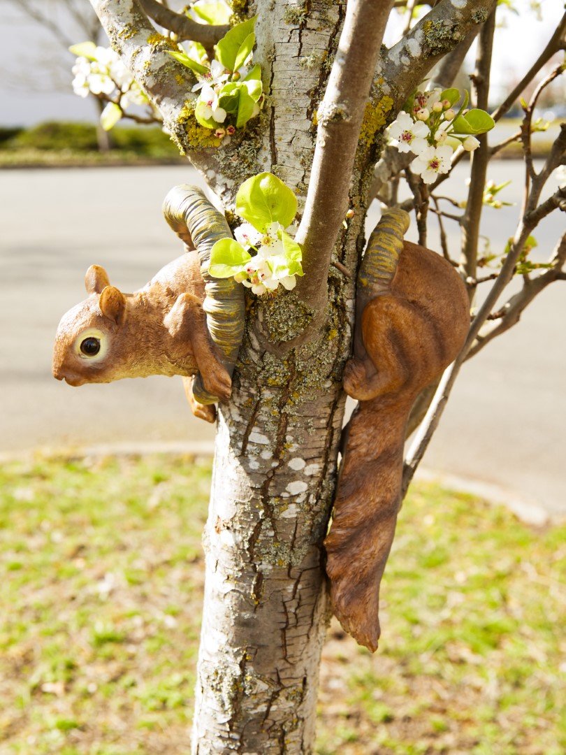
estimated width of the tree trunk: 7.5 cm
